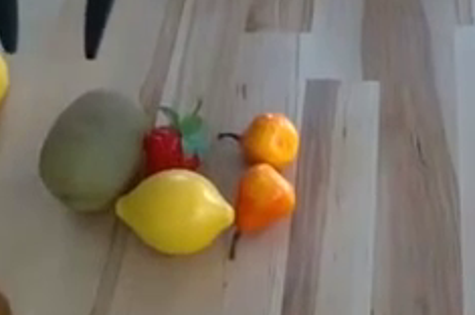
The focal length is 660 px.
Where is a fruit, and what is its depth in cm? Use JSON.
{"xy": [174, 211], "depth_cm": 32.5}
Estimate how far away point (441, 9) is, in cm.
41.4
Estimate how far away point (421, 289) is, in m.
0.324
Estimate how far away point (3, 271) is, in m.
0.358
